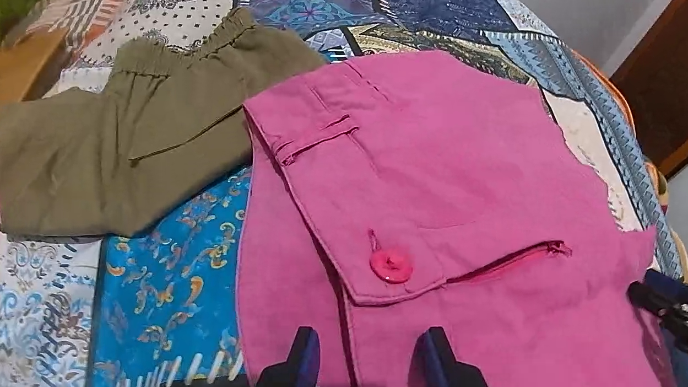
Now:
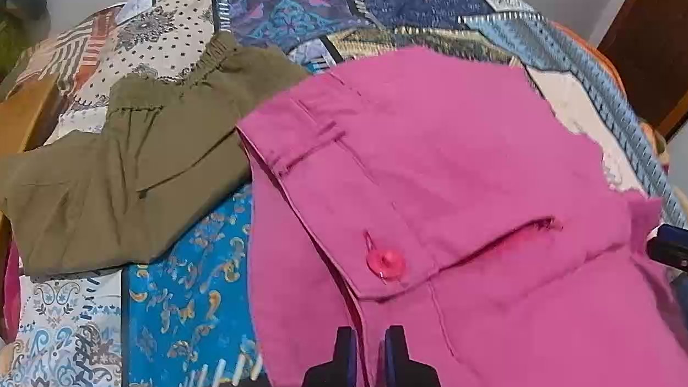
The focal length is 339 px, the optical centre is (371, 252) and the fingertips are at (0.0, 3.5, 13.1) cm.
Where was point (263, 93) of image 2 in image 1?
[275, 75]
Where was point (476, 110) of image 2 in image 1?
[493, 124]
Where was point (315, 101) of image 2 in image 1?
[330, 91]
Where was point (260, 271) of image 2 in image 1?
[251, 261]
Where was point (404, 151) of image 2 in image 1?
[416, 154]
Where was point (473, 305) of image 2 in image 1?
[479, 321]
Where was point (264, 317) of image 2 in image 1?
[250, 312]
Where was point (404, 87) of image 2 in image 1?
[422, 90]
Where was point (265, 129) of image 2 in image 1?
[274, 111]
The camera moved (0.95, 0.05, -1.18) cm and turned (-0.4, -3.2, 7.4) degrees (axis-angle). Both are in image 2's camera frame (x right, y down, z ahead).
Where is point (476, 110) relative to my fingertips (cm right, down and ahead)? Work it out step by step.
In image 1: (493, 124)
Lens distortion: significant, but it mostly cancels in the depth
Corrected for the turn = (493, 124) rotated by (0.4, 3.2, -7.4) degrees = (497, 102)
Parallax in x = 497 - 476 = 21 px
Pixels from centre = 497 - 371 = 126 px
Depth = (focal length * move right - pixels from centre * move ahead) / parallax = (339 * 0.95 - 126 * (-1.18)) / 21 = (322.05 - (-148.68)) / 21 = 470.73 / 21 = 22.4 cm
Right of the camera ~ 7.7 cm
Down from the camera ~ -10.4 cm
From the fingertips = (right, down, depth) - fingertips = (7.7, -10.4, 22.4) - (0.0, 3.5, 13.1) = (7.7, -13.9, 9.3) cm
Between the fingers? no
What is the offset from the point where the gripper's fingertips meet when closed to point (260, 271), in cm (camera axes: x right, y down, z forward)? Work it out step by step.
In image 1: (251, 261)
Lens distortion: small
Corrected for the turn = (251, 261) rotated by (0.4, 3.2, -7.4) degrees = (274, 272)
Parallax in x = 274 - 260 = 14 px
Pixels from centre = 274 - 371 = -97 px
Depth = (focal length * move right - pixels from centre * move ahead) / parallax = (339 * 0.95 - (-97) * (-1.18)) / 14 = (322.05 - 114.46) / 14 = 207.59 / 14 = 14.8 cm
Right of the camera ~ -5.1 cm
Down from the camera ~ 0.9 cm
From the fingertips = (right, down, depth) - fingertips = (-5.1, 0.9, 14.8) - (0.0, 3.5, 13.1) = (-5.1, -2.6, 1.7) cm
Between the fingers? no
